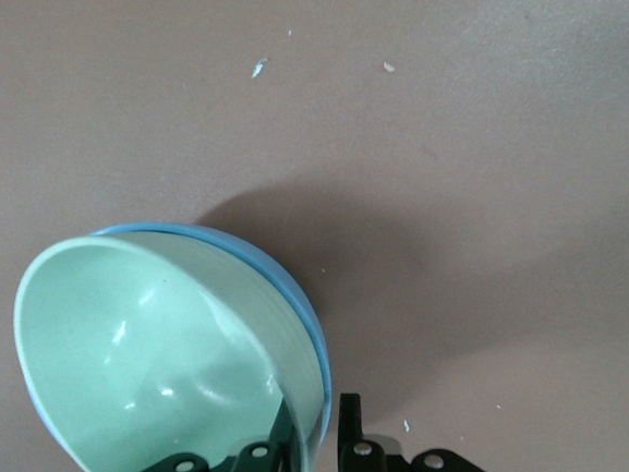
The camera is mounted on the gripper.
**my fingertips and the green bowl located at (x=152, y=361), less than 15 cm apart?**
Yes

